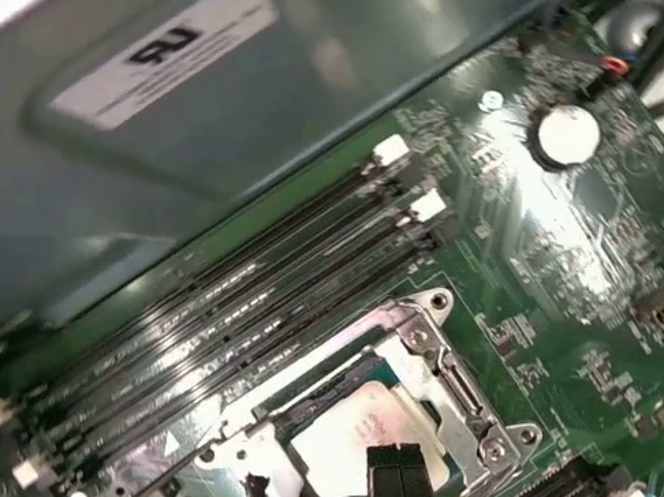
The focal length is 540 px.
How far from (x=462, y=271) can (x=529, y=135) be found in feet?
0.168

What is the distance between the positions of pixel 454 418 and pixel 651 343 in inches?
2.89

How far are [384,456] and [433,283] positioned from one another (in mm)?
60

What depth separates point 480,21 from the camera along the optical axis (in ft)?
0.513

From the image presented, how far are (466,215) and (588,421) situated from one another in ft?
0.271

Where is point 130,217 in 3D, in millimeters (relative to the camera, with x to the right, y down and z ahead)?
(-47, -7, 130)

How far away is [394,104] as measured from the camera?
0.182 m

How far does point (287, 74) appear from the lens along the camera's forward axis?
0.104 meters

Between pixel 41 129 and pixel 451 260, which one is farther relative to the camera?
pixel 451 260

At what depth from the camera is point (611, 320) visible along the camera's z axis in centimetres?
17.9

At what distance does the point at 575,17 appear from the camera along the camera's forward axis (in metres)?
0.179

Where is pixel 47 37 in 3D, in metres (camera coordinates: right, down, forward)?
(-0.029, -0.022, 0.057)

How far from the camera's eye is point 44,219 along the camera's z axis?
0.101 m

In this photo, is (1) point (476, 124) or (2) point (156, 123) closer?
(2) point (156, 123)

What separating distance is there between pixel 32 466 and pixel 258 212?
4.11 inches

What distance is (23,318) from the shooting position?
171 mm

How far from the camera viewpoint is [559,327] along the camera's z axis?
18.0 cm

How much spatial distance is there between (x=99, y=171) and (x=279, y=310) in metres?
0.097

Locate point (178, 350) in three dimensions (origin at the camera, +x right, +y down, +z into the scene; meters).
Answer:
(-0.051, 0.034, 0.184)

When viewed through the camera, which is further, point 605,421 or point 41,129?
point 605,421

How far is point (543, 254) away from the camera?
0.180 metres
